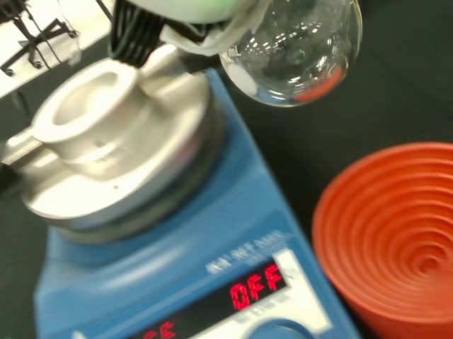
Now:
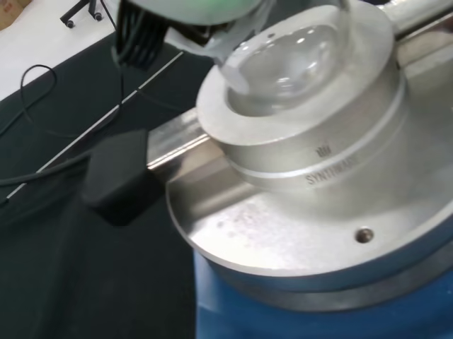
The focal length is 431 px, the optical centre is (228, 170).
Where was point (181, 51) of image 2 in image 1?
hidden
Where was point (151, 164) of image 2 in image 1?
[7, 161]
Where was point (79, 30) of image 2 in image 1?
[19, 77]
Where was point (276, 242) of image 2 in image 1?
[75, 199]
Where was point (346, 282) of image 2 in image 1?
[111, 216]
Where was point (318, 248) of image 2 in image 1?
[95, 198]
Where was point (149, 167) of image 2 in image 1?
[6, 163]
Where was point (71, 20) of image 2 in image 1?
[10, 68]
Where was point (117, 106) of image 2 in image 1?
hidden
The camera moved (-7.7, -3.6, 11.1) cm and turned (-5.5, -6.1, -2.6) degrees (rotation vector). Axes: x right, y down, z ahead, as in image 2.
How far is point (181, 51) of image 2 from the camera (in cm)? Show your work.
In image 1: hidden, so can't triangulate
Depth ~ 49.4 cm
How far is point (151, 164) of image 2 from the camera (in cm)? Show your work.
In image 1: (7, 161)
Lens distortion: small
With the camera's turn undone = (7, 161) rotated by (5.5, 6.1, 2.6) degrees = (62, 112)
Disparity in x = 62 - 151 = -89 px
Pixels from centre = 62 - 228 = -166 px
Depth = (focal length * move right - pixels from centre * move ahead) / disparity = (431 * (-7.7) - (-166) * 11.1) / (-89) = (-3318.7 - (-1842.6)) / (-89) = -1476.1 / (-89) = 16.6 cm
